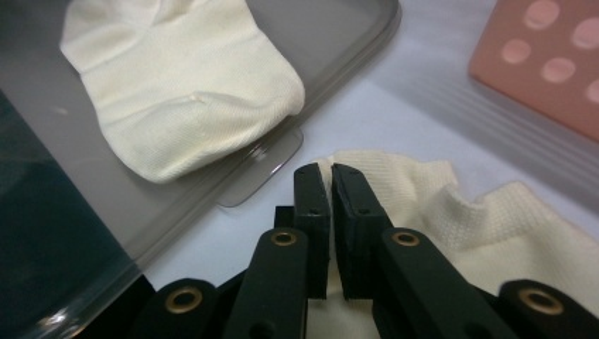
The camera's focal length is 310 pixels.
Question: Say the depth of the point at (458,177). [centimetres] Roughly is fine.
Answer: approximately 12 cm

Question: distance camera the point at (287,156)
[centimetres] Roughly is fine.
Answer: approximately 13 cm

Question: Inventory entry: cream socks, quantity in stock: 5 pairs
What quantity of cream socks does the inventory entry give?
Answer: The entry gives 5 pairs of cream socks.

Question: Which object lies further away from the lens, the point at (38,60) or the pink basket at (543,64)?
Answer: the point at (38,60)

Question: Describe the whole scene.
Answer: A black gripper with brass-coloured rings at its joints reaches over a cream knitted item on a pale surface. A similar cream item, which looks like a sock, lies on a grey see-through tray at the upper left. Part of a pink item with round holes or dots shows at the upper right.

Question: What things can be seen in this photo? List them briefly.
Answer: Cream knitted fabric items, a grey see-through tray, a pink item with round holes or dots, a black gripper

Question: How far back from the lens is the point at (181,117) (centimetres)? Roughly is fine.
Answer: approximately 11 cm

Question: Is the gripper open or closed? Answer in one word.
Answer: Closed

